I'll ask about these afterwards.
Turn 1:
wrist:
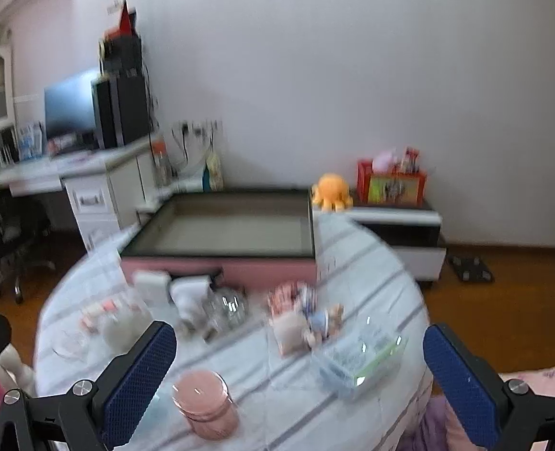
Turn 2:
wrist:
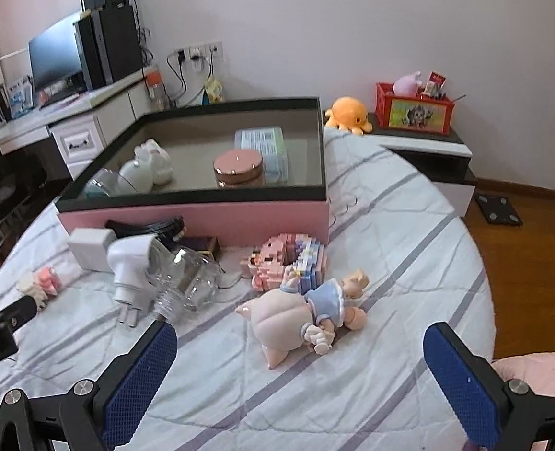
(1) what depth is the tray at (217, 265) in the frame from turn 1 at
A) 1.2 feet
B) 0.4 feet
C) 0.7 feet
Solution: A)
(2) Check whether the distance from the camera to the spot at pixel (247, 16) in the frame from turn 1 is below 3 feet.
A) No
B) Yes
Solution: A)
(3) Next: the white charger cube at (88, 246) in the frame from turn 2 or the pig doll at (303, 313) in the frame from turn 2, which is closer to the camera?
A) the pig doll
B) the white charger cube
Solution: A)
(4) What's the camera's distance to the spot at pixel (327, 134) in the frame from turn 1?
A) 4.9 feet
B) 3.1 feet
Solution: A)
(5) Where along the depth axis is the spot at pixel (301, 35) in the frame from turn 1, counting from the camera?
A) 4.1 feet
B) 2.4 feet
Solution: A)
